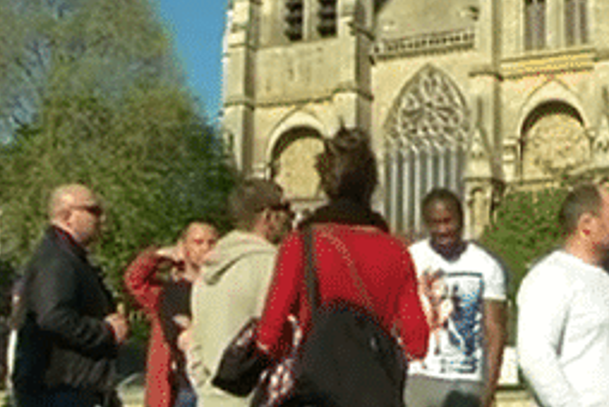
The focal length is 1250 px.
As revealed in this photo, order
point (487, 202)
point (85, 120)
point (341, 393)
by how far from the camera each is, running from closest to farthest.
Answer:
point (341, 393) < point (85, 120) < point (487, 202)

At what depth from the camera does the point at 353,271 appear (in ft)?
14.2

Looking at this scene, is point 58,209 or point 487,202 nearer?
point 58,209

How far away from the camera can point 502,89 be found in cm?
4303

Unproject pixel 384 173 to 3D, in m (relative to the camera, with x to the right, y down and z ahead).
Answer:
(2.95, -1.10, 45.81)

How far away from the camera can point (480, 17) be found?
143 ft

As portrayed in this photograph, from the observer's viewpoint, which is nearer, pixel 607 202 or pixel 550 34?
pixel 607 202

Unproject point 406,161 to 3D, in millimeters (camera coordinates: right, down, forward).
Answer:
(3684, -1514, 45045)

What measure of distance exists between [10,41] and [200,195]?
734 cm

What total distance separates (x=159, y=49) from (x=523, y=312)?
31981mm

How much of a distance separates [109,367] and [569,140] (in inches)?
1495

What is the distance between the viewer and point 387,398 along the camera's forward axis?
13.7 ft

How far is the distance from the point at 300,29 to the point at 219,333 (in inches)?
1739

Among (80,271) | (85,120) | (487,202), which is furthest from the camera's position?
(487,202)

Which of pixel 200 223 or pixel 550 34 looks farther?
pixel 550 34

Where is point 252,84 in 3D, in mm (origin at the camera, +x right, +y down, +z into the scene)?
(-1917, -4487, 48058)

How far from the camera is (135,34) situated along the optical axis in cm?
3527

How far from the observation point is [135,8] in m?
35.4

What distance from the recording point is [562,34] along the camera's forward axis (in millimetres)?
42190

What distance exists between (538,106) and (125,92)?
14.8 metres

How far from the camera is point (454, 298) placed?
5.99 metres

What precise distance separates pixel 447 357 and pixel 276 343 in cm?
179

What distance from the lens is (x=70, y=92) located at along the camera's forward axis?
112ft
